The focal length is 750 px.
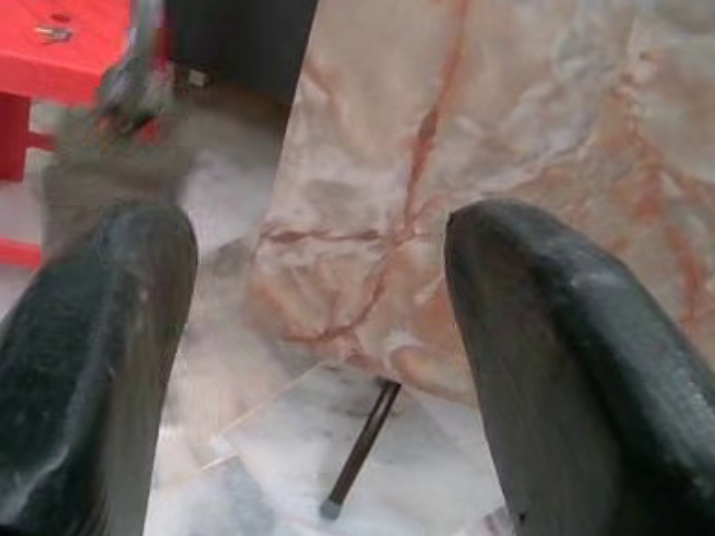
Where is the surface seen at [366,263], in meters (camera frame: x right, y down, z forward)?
(0.009, -0.008, 0.864)

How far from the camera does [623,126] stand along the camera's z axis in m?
0.736

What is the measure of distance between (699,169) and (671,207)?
46 mm

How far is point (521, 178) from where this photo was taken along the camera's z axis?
2.561 feet

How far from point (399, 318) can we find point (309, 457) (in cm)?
32.9

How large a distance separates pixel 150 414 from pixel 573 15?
0.697 metres

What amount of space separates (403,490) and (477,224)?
106.9 centimetres

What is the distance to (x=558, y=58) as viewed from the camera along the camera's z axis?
71.2 centimetres

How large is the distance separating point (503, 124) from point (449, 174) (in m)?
0.076

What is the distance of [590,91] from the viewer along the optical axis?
2.372ft

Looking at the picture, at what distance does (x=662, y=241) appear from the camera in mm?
792

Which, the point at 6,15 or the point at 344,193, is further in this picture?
the point at 6,15

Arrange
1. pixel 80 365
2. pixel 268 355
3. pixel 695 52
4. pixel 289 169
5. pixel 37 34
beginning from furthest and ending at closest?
pixel 268 355
pixel 37 34
pixel 289 169
pixel 695 52
pixel 80 365

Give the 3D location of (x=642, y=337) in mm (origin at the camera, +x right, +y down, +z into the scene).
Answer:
(24, 6, 67)

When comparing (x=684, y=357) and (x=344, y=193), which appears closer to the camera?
(x=684, y=357)

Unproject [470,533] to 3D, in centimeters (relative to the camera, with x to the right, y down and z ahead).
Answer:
(15.5, 37.0, 109.3)

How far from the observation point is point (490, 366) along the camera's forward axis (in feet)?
0.294

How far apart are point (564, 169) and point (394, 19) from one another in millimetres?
227

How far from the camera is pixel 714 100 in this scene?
0.711 metres

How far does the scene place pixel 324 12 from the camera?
0.723m

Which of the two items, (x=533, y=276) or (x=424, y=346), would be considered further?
(x=424, y=346)

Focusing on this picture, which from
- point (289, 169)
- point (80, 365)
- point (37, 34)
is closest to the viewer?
point (80, 365)

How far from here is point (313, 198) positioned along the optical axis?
0.832 metres
